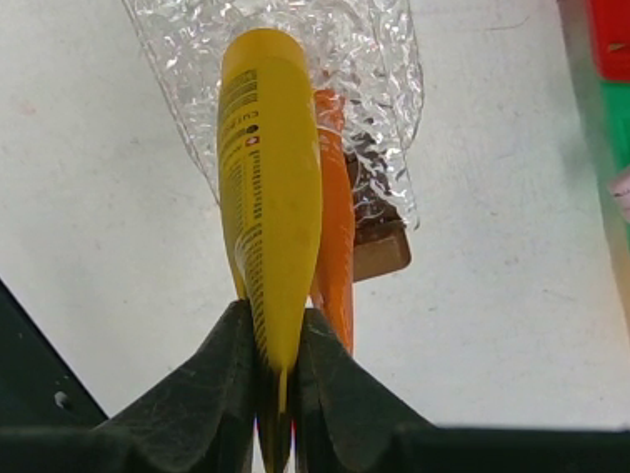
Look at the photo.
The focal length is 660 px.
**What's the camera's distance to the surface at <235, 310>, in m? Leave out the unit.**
0.132

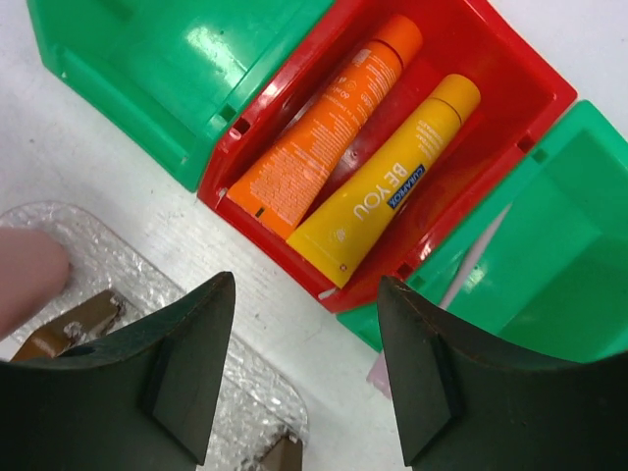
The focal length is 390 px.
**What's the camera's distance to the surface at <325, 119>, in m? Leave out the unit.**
0.224

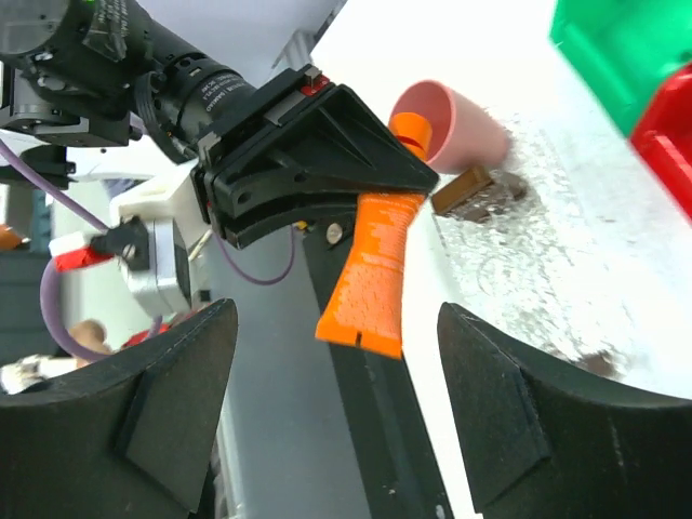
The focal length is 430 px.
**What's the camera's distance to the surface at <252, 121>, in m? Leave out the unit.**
0.224

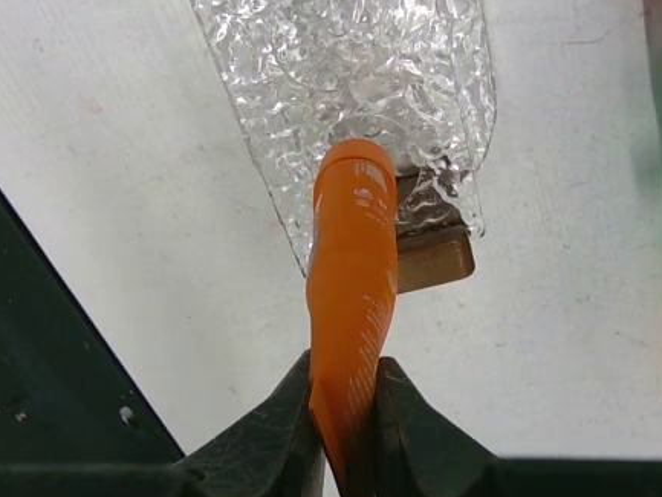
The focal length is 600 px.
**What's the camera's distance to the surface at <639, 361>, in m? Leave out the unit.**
0.350

